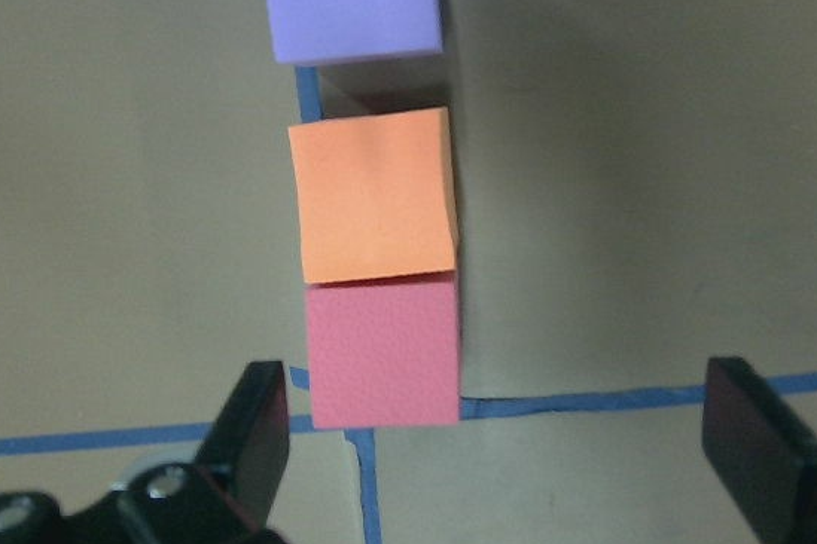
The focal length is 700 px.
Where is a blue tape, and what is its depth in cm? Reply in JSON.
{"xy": [371, 504], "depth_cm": 35.4}
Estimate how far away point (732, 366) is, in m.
0.136
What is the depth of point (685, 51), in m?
0.308
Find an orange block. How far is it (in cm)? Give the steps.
Pixel: (375, 176)
Endpoints: (367, 116), (383, 276)
Size in pixels = sqrt((383 - 367)^2 + (276 - 116)^2) = 161 px
True size ≈ 6.2 cm
Distance from the camera = focal length * true size / size in pixels = 700 * 6.2 / 161 = 27.0 cm
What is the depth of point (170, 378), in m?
0.347
